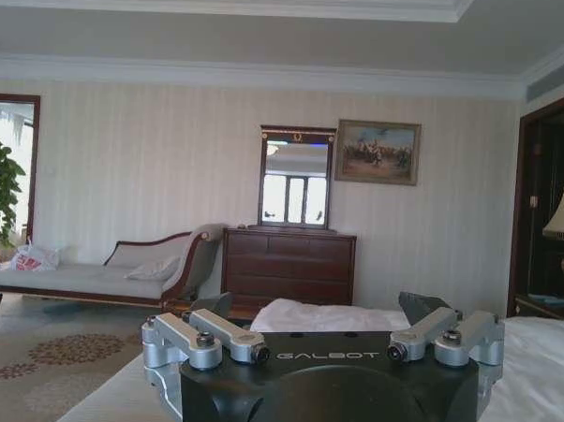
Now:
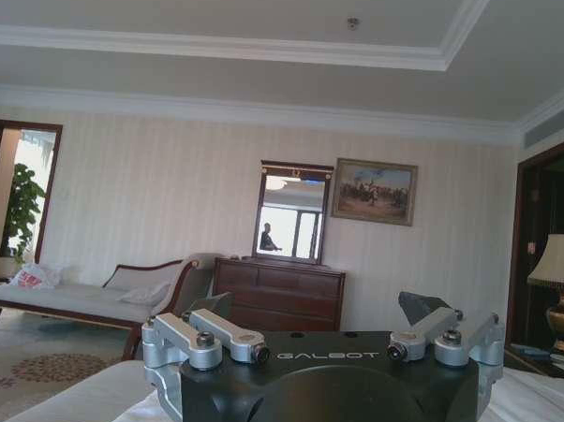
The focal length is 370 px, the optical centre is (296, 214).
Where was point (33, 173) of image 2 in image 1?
[9, 150]
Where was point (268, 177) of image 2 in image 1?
[269, 142]
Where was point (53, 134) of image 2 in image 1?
[28, 106]
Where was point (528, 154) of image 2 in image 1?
[532, 108]
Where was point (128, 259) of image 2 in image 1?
[128, 235]
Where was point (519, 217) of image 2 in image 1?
[521, 172]
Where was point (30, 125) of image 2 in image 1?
[3, 97]
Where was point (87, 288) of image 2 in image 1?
[90, 267]
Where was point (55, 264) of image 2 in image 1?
[51, 244]
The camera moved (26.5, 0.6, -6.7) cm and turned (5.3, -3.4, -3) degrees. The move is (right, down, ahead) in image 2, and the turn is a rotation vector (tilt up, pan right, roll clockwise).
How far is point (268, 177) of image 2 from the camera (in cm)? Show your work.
Match in image 1: (269, 142)
Lens distortion: small
With the camera's turn undone = (269, 142) rotated by (-5.3, 3.4, 3) degrees = (294, 176)
Parallax in x = 294 - 268 = 26 px
Pixels from centre = 294 - 296 = -2 px
Depth = (focal length · move right - pixels from centre · move ahead) / parallax = (370 · 26.5 - (-2) · (-6.7)) / 26 = (9805 - 13.4) / 26 = 9791.6 / 26 = 376.6 cm
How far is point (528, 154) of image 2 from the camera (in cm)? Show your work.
Match in image 1: (532, 108)
Lens distortion: small
With the camera's turn undone = (532, 108) rotated by (-5.3, 3.4, 3) degrees = (563, 154)
Parallax in x = 563 - 528 = 35 px
Pixels from centre = 563 - 296 = 267 px
Depth = (focal length · move right - pixels from centre · move ahead) / parallax = (370 · 26.5 - 267 · (-6.7)) / 35 = (9805 - (-1788.9)) / 35 = 11593.9 / 35 = 331.3 cm
